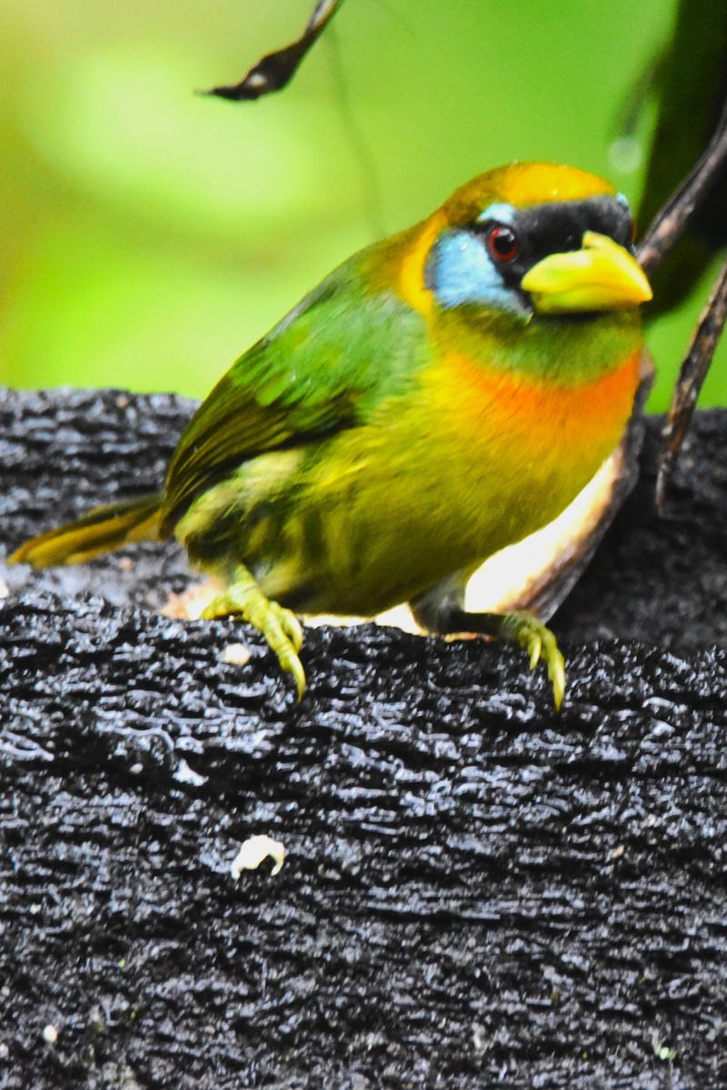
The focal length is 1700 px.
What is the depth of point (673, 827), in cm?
29.9
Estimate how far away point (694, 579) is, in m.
0.442
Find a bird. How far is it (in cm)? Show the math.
Location: (408, 419)
Edges: (37, 567), (630, 240)
Apparent size = sqrt((630 - 37)**2 + (567 - 240)**2) = 677 px
True size ~ 13.0 cm
Depth = focal length * true size / apparent size = 1700 * 13.0 / 677 = 32.6 cm
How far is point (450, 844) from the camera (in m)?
0.297
